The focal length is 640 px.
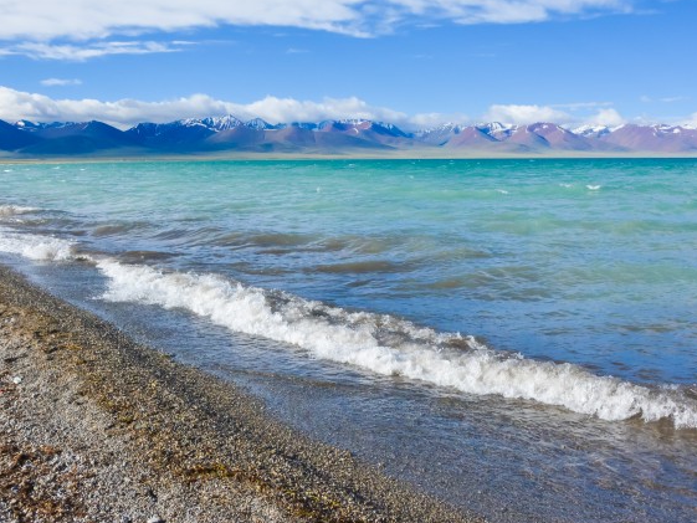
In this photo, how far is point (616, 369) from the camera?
837 centimetres

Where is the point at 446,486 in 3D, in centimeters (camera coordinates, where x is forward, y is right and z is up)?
(545, 82, -188)

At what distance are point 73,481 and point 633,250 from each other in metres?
16.6

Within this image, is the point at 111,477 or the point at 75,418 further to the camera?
the point at 75,418

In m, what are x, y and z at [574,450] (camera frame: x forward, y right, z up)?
(6.25, 2.18, -1.82)

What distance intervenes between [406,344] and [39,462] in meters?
5.15

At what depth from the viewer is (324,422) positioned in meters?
6.66

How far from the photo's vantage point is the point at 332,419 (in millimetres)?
6759

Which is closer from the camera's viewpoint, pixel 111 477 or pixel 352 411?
pixel 111 477

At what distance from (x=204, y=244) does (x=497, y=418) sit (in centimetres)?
1408

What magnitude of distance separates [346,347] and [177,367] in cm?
232

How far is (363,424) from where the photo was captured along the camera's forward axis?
21.9ft

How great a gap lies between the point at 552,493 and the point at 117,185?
181 ft

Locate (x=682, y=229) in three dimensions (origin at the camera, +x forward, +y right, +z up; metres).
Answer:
(22.70, 11.91, 1.16)

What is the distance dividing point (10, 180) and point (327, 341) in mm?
65759

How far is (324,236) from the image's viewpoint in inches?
798

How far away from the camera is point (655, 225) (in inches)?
925

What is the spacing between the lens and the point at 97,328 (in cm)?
969

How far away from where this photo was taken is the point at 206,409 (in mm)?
6777

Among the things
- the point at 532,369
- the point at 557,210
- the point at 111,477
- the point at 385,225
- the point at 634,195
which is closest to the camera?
the point at 111,477

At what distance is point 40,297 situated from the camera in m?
11.5

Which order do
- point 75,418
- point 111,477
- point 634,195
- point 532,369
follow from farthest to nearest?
point 634,195 → point 532,369 → point 75,418 → point 111,477
